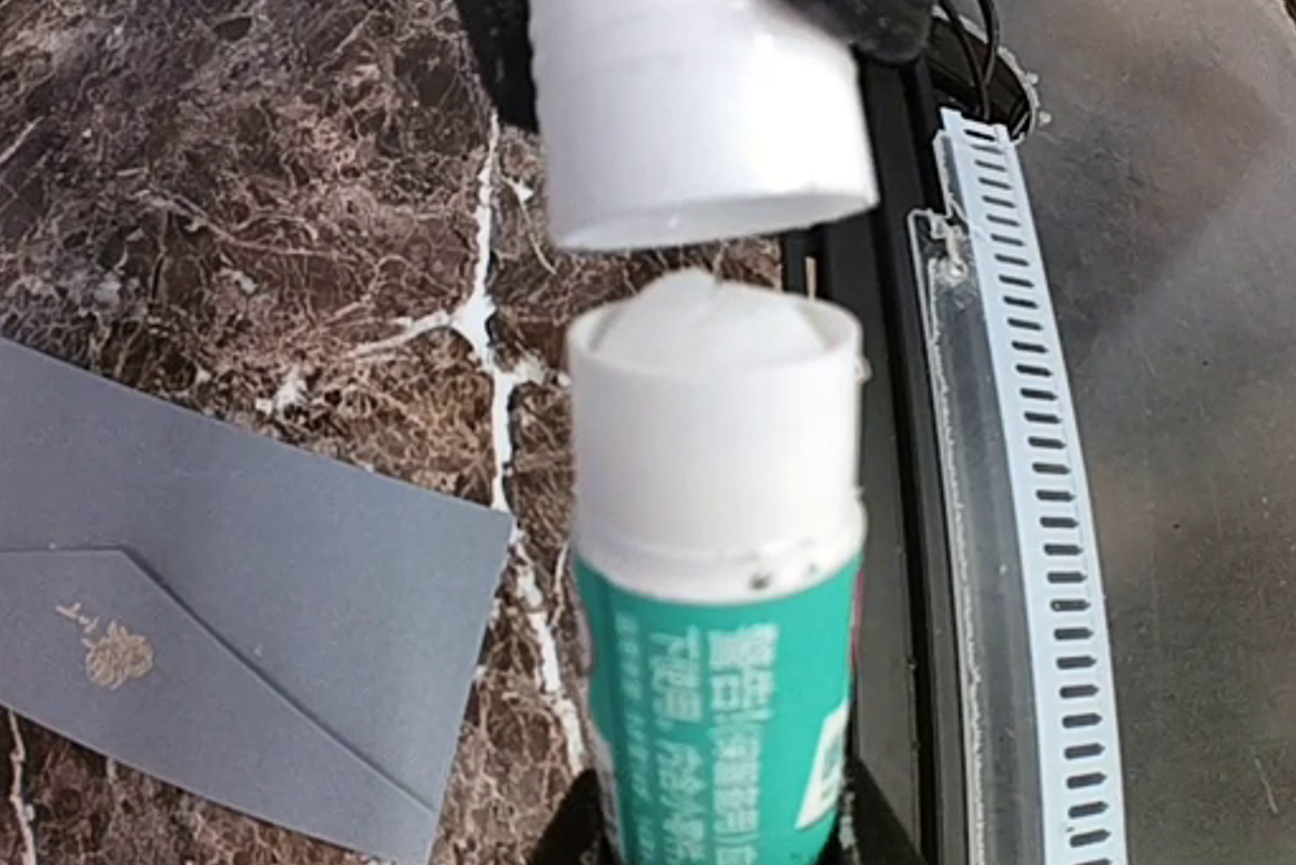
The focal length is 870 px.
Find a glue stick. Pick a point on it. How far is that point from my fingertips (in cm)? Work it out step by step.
Where the fingertips would meet: pixel (722, 800), depth ≈ 9.2 cm
Glue stick: pixel (713, 391), depth ≈ 5.3 cm
Ahead = object depth - fingertip depth = 5.3 - 9.2 = -3.9 cm
Right of the fingertips ≈ -0.2 cm
Down from the fingertips ≈ -5.1 cm
Straight-line distance = √(ahead² + right² + down²) = √((-3.9)² + (-0.2)² + (-5.1)²) = 6.4 cm
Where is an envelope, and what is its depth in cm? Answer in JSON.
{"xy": [234, 612], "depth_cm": 21.6}
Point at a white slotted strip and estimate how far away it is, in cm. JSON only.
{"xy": [1081, 767], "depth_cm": 26.1}
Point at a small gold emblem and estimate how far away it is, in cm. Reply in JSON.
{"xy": [117, 653], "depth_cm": 19.9}
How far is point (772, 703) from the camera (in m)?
0.061
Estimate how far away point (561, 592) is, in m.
0.251
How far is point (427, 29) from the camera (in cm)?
34.6
